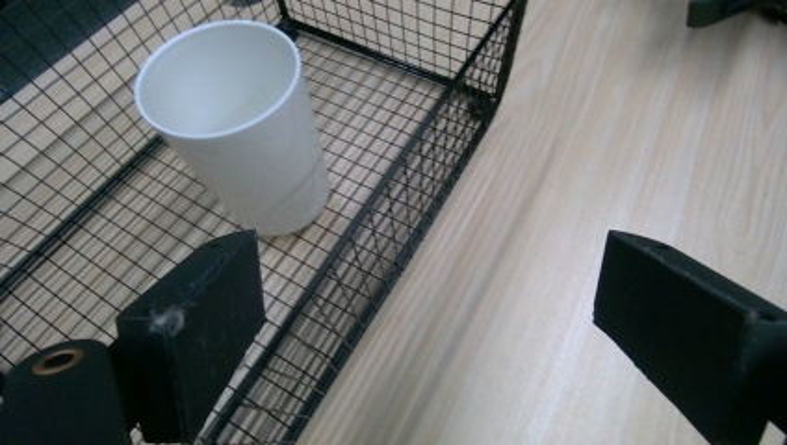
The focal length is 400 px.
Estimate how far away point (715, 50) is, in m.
0.330
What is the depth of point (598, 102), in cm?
30.8
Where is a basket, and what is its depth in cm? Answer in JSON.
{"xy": [110, 212], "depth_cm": 26.9}
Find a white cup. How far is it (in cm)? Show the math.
Position in the image: (219, 91)
Opposite edges: (178, 36), (326, 199)
Size in the image = √((326 - 178)² + (199 - 36)²) = 220 px
Actual size ≈ 11.3 cm
Depth = focal length × actual size / size in the image = 400 × 11.3 / 220 = 20.5 cm
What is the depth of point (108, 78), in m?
0.330
